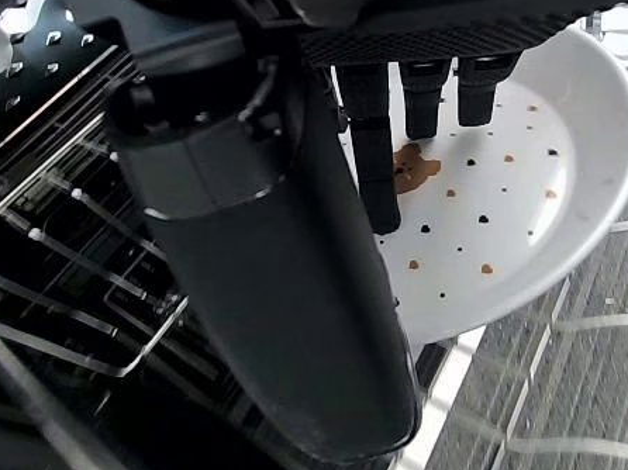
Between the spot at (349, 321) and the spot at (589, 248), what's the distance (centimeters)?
Close to 9 cm.

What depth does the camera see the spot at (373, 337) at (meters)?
0.07 m, roughly.

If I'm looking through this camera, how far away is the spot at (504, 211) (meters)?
It's 0.14 m away.

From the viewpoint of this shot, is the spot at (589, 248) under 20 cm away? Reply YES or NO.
YES

